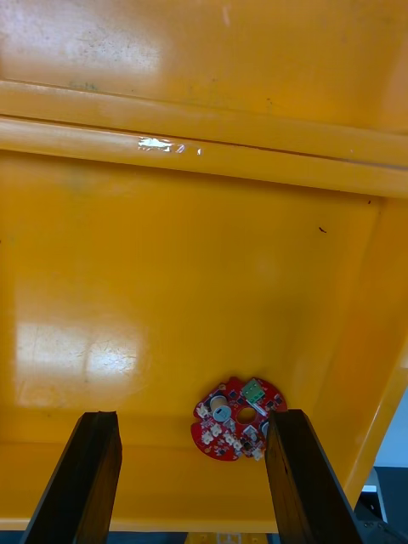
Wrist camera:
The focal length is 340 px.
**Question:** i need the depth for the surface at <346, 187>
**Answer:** Somewhere near 17.7 cm.

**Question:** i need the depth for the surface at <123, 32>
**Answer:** Somewhere near 20.0 cm.

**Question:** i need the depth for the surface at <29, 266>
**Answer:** Somewhere near 25.0 cm.

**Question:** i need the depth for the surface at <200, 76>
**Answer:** Somewhere near 21.1 cm.

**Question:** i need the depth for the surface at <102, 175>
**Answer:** Somewhere near 22.9 cm.

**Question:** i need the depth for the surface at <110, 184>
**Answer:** Somewhere near 23.1 cm.

